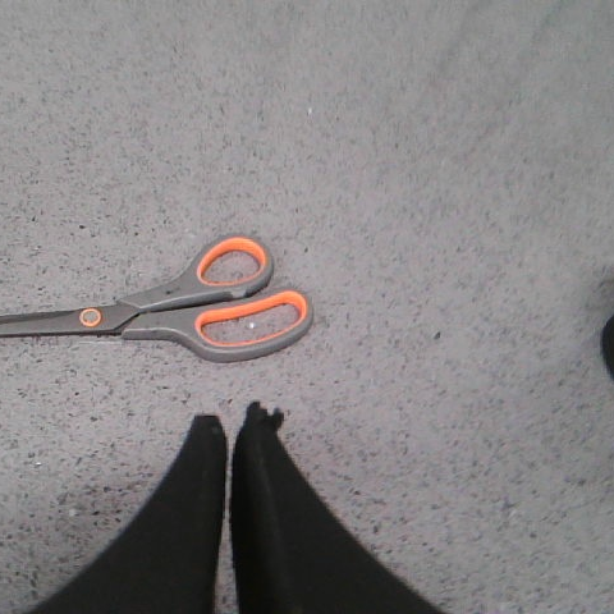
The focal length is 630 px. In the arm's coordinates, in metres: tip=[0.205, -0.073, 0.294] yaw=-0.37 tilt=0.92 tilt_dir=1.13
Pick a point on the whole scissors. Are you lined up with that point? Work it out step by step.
Whole scissors: at (174, 312)
Where the gripper would land, going straight down: (175, 584)
Error right in the image ≈ -0.010 m
Error up in the image ≈ 0.130 m
Image right, in the arm's axes = (cos(yaw), sin(yaw)) = (cos(-0.37), sin(-0.37)) = (0.932, -0.362)
Image up, in the arm's axes = (-sin(yaw), cos(yaw)) = (0.362, 0.932)
Move = error right × image right + error up × image up = -0.010 × (0.932, -0.362) + 0.130 × (0.362, 0.932) = (0.038, 0.125) m
Goal = tip + move = (0.205, -0.073) + (0.038, 0.125) = (0.243, 0.052) m
Length of the move = √(0.038² + 0.125²) = 0.131 m
Lined up (within 0.02 m)? 0.131 ≥ 0.02, so no
